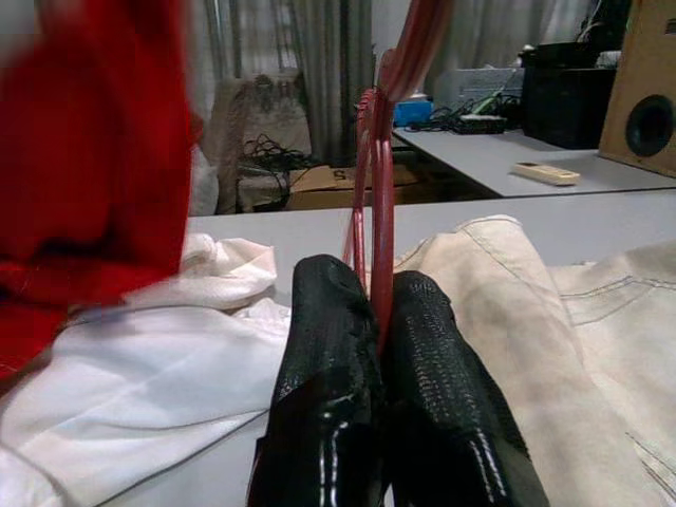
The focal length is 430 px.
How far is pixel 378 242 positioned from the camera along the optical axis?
0.255 ft

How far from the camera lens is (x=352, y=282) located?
0.080 metres

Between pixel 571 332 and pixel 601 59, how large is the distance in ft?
3.441

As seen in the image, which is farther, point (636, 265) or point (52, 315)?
point (636, 265)

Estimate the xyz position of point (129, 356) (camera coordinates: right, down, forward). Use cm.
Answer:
(-12.1, 6.2, 25.2)

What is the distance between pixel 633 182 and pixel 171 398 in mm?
858

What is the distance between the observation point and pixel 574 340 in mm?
241

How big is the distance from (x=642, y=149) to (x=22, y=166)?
102.2 centimetres

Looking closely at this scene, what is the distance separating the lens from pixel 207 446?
25.5 cm

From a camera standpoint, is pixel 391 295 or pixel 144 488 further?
pixel 144 488

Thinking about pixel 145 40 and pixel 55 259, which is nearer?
pixel 145 40

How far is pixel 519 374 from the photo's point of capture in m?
0.209

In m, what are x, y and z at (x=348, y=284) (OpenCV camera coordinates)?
(0.002, 0.006, 0.078)

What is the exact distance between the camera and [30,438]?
0.213m

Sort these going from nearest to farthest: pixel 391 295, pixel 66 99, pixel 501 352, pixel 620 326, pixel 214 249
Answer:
1. pixel 391 295
2. pixel 66 99
3. pixel 501 352
4. pixel 620 326
5. pixel 214 249

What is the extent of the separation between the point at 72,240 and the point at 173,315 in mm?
81

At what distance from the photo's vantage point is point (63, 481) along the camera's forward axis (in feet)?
0.677

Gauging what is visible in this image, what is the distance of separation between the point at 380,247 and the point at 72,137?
0.620 ft

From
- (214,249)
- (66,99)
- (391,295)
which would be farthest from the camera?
(214,249)

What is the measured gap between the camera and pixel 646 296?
302mm

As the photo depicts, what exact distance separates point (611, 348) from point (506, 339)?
0.084 m

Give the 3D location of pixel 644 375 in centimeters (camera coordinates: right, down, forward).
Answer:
(17.3, 7.0, 23.9)

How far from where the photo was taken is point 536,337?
0.226 metres
